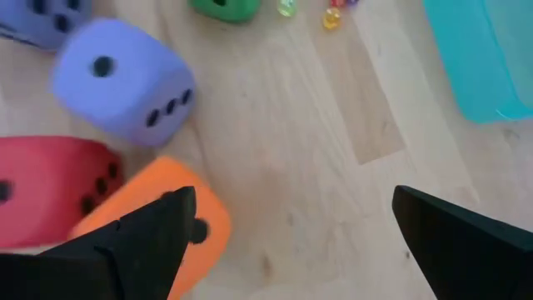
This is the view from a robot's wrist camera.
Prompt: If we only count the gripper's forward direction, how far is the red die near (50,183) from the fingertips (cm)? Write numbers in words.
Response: Seven centimetres.

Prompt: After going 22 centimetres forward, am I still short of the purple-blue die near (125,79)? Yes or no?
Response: No.

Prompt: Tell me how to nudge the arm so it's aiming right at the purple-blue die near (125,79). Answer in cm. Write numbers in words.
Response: Eleven centimetres to the left; four centimetres up.

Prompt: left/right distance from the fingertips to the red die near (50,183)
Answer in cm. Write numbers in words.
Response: Sixteen centimetres to the left.

